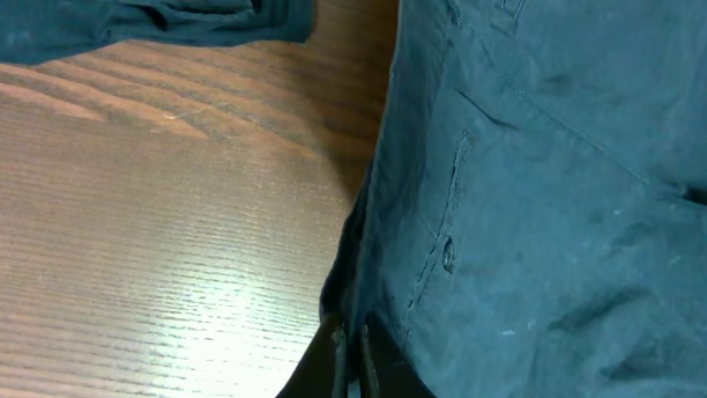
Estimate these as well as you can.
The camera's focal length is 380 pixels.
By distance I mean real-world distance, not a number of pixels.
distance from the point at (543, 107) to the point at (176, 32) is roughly 0.237 meters
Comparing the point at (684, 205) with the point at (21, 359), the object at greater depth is the point at (684, 205).
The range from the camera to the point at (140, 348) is 0.234 meters.
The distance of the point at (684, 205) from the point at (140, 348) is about 0.386 meters.
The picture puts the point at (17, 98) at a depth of 0.217 meters.
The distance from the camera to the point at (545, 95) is 0.254 meters.
